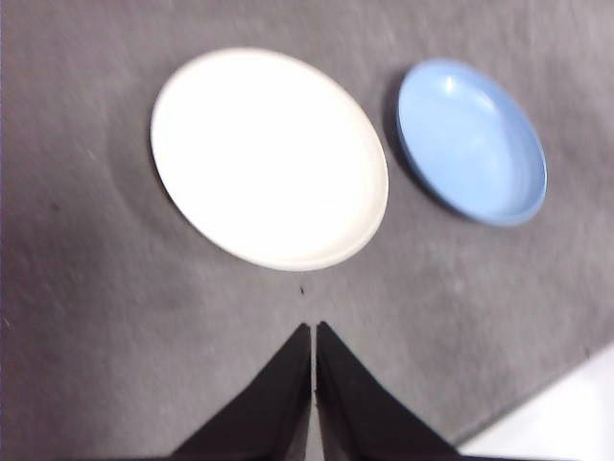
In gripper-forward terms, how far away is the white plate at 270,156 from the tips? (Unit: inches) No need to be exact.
Around 11 in to go.
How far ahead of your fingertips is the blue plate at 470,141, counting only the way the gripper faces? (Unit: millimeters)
395 mm in the pointing direction.
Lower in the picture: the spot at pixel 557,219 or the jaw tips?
The jaw tips are lower in the picture.
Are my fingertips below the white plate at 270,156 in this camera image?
Yes.
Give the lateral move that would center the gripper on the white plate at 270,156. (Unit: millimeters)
Should be 39 mm left.
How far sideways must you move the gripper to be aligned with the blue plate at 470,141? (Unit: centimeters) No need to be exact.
For the blue plate at 470,141: 18 cm right.
